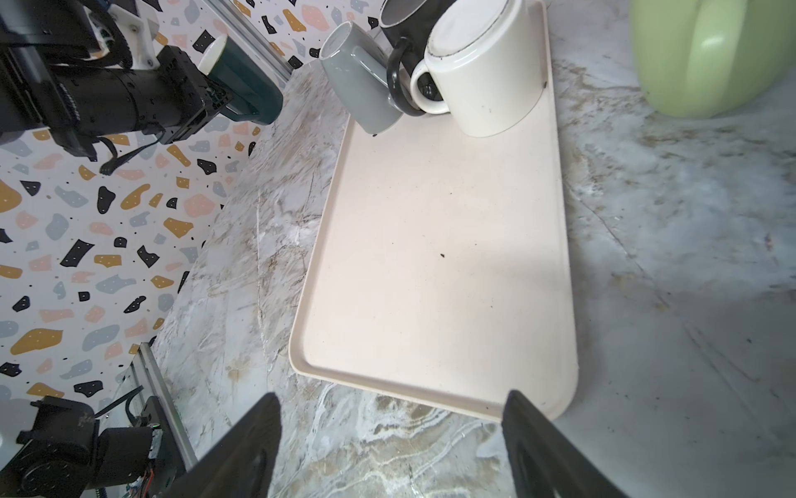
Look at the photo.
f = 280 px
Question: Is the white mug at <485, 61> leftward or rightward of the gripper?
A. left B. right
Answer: B. right

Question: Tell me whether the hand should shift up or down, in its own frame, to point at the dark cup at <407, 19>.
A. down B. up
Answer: B. up

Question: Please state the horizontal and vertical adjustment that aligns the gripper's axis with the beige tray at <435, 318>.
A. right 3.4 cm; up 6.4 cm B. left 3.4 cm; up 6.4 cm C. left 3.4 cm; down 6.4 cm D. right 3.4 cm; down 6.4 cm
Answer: D. right 3.4 cm; down 6.4 cm

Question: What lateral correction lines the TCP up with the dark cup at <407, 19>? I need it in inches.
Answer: Right 0.4 in

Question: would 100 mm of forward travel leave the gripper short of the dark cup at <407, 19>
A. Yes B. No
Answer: A. Yes

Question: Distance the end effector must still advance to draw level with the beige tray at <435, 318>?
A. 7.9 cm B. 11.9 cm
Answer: B. 11.9 cm

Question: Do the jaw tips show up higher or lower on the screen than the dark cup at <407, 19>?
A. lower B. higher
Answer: A. lower

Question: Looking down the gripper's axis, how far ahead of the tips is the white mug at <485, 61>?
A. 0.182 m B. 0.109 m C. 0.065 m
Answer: A. 0.182 m

